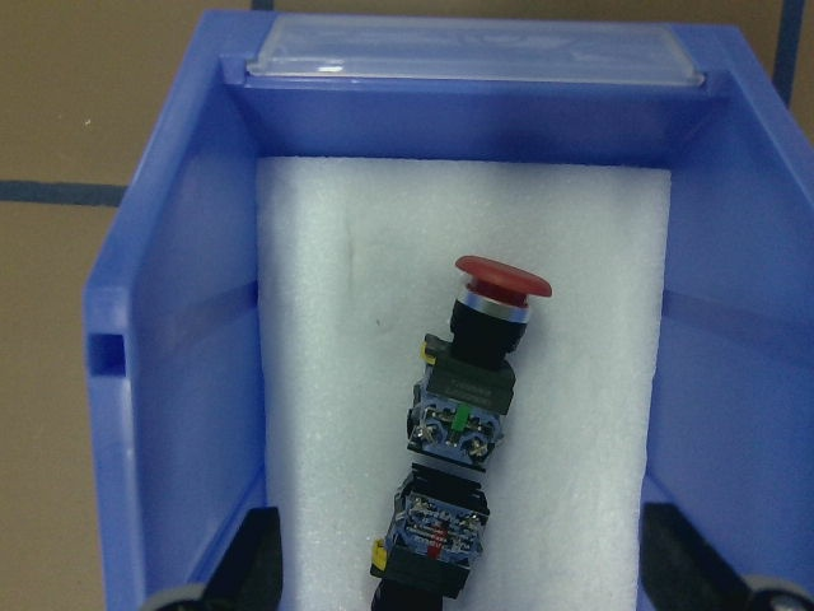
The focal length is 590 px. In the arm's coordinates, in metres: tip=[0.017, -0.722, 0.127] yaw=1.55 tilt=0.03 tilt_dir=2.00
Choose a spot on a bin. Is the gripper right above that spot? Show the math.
Bin: at (684, 102)
Where the gripper would land: (438, 437)
Gap right in the image ≈ 0.086 m
Gap up in the image ≈ 0.122 m
Image right, in the arm's axes = (cos(yaw), sin(yaw)) = (cos(1.55), sin(1.55)) = (0.021, 1.000)
Image up, in the arm's axes = (-sin(yaw), cos(yaw)) = (-1.000, 0.021)
Move = gap right × image right + gap up × image up = 0.086 × (0.021, 1.000) + 0.122 × (-1.000, 0.021) = (-0.120, 0.089) m
New position = tip + move = (0.017, -0.722) + (-0.120, 0.089) = (-0.103, -0.633) m
Distance to move = √((-0.120)² + 0.089²) = 0.149 m
Lined up (within 0.02 m)? 0.149 ≥ 0.02, so no
